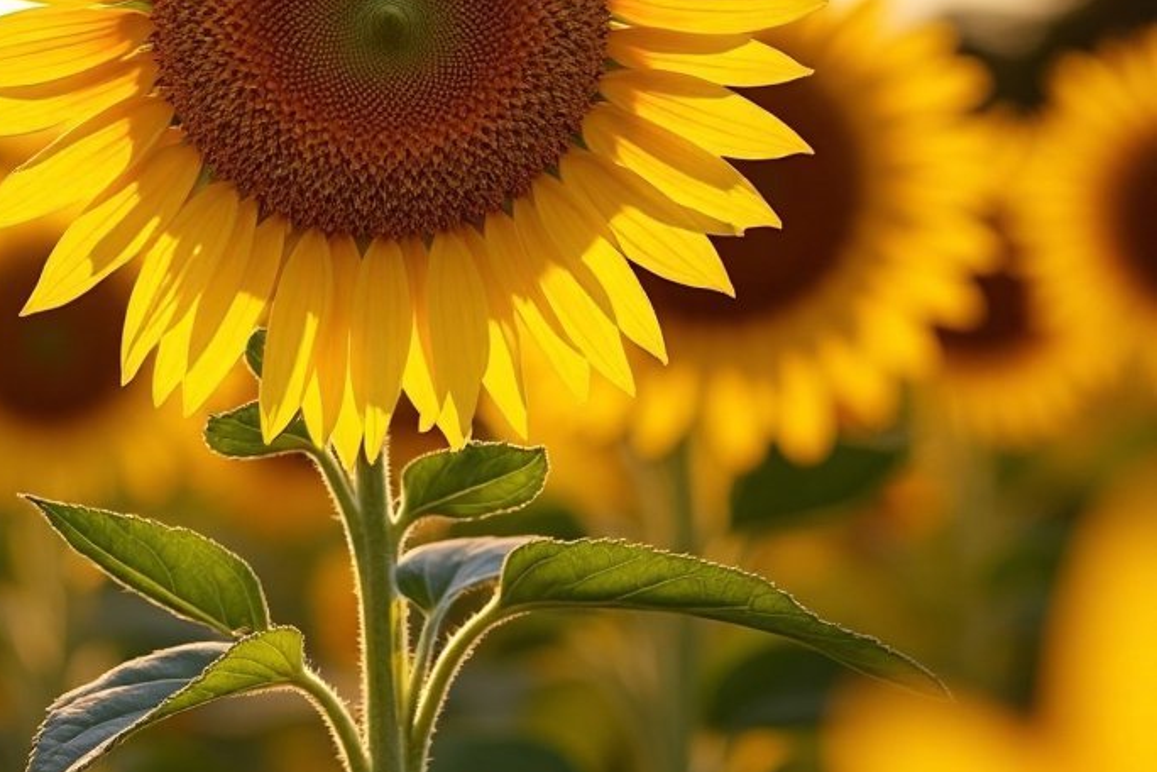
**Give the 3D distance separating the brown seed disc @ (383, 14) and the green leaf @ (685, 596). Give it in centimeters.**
18.1 centimeters

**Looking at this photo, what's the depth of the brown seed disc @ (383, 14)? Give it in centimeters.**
80.0 centimeters

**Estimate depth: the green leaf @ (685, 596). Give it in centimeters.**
69.4 centimeters

